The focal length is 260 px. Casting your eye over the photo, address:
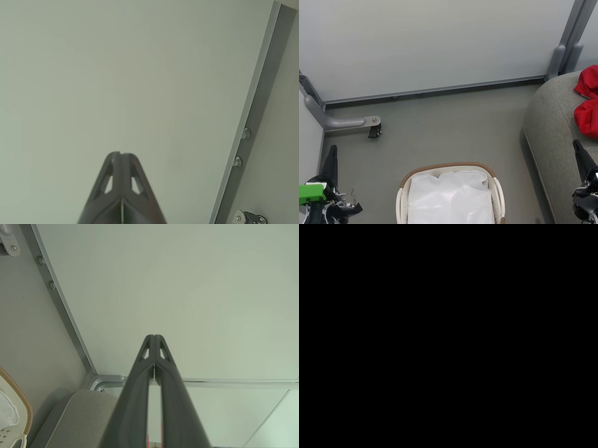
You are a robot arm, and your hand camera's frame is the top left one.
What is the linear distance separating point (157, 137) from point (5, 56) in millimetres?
439

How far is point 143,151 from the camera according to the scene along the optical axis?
0.746 m

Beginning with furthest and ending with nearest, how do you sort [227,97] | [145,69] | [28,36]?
1. [227,97]
2. [145,69]
3. [28,36]

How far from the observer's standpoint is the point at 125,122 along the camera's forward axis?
2.291 feet

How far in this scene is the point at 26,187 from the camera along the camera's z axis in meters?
0.704

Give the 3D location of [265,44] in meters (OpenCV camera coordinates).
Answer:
(0.278, -0.161, 0.687)

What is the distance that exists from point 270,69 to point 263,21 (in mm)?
156

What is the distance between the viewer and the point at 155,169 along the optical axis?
0.781 meters

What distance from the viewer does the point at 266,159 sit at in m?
0.771

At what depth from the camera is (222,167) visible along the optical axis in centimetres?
82.6

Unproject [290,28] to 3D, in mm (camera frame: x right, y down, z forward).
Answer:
(345, -203, 708)

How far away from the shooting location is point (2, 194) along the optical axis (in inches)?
27.37

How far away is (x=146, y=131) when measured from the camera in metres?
0.722

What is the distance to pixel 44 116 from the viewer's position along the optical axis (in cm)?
63.7

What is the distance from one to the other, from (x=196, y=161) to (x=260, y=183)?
0.194 meters

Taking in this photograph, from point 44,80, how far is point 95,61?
0.131m

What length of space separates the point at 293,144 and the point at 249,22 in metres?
0.314

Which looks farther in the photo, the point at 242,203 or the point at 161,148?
the point at 242,203

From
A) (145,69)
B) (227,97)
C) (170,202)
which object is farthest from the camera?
(170,202)

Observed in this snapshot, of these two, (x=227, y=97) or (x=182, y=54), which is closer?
(x=182, y=54)

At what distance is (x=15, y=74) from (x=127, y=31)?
0.920 feet

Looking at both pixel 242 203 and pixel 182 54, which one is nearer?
pixel 182 54

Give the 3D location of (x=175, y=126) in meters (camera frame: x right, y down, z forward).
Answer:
(0.070, 0.040, 0.733)
